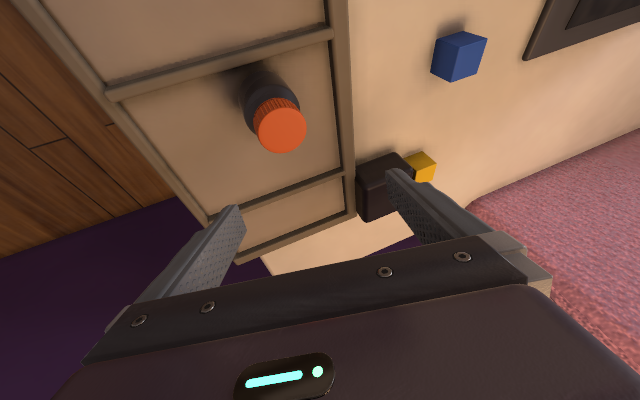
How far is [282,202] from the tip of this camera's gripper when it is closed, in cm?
29.4

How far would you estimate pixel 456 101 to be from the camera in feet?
1.580

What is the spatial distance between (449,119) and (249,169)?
0.413 m

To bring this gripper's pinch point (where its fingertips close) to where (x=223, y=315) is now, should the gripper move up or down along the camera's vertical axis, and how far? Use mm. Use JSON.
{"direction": "down", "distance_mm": 29}

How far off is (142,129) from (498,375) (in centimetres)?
37.5

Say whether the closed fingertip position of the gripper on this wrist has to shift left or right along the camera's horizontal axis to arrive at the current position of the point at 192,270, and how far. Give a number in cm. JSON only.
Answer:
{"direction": "left", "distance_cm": 5.5}

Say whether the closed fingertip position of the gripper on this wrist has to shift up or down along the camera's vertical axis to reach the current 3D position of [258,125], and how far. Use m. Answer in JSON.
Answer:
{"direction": "up", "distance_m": 0.077}

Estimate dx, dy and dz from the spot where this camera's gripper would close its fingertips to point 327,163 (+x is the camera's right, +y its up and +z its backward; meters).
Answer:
(0.019, 0.067, -0.261)

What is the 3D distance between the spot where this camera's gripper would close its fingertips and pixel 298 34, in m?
0.219

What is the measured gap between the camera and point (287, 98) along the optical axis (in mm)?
274

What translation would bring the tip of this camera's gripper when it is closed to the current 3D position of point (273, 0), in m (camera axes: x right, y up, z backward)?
(-0.044, 0.213, -0.077)

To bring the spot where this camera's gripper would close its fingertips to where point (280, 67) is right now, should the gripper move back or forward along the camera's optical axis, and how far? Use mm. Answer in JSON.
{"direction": "forward", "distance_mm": 124}

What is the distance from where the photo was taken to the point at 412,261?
68mm

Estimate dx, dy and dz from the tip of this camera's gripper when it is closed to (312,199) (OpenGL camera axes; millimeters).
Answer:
(-10, 2, -312)

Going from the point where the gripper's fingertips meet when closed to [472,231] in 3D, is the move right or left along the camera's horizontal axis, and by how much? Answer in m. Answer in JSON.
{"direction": "right", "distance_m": 0.061}

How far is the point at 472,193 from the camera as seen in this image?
77.4 centimetres

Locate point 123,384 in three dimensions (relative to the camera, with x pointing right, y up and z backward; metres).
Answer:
(-0.042, -0.039, -0.052)

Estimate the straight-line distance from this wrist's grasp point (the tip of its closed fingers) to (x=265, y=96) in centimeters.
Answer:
14.8

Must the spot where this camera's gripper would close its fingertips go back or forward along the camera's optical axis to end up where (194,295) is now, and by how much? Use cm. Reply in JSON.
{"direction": "back", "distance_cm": 11.0}

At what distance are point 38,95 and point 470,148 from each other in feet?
4.267
